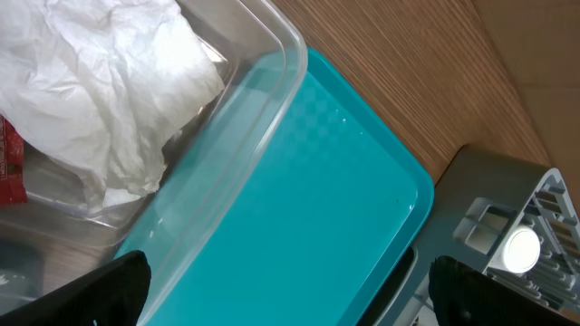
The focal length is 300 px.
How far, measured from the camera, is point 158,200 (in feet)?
0.756

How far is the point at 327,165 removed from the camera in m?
0.310

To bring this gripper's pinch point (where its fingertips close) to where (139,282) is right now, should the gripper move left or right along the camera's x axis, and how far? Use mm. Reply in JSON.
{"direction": "left", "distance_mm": 46}

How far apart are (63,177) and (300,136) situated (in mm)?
191

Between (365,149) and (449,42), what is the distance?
0.171m

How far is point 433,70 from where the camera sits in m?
0.351

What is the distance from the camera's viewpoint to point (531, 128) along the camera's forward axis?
485 millimetres

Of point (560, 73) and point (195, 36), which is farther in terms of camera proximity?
point (560, 73)

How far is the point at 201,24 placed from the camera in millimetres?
220

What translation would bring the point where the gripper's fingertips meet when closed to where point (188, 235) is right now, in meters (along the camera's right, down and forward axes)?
(-0.054, 0.005, 0.063)

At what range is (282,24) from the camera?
0.146m

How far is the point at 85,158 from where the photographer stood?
6.92 inches

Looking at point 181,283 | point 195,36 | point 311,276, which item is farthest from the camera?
point 311,276

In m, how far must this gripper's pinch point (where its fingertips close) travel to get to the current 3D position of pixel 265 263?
0.224

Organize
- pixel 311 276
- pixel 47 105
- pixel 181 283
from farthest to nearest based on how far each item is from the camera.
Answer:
pixel 311 276, pixel 181 283, pixel 47 105

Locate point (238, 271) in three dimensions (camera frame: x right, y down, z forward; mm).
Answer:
(-52, 107, 293)

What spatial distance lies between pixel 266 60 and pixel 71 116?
0.475 ft

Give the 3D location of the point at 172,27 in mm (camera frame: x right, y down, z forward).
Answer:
(-77, -89, 191)

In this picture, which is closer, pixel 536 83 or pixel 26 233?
pixel 26 233

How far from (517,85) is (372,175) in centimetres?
28.5

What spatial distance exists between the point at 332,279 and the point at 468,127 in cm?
28.2

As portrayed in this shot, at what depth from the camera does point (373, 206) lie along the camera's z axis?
0.357m

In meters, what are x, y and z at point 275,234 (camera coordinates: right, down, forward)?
(-0.016, 0.072, 0.302)

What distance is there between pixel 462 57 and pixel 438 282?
1.209ft

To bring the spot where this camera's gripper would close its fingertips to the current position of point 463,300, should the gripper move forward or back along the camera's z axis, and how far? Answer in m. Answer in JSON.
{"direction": "back", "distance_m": 0.017}

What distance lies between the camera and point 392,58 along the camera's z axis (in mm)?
319

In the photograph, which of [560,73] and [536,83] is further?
[536,83]
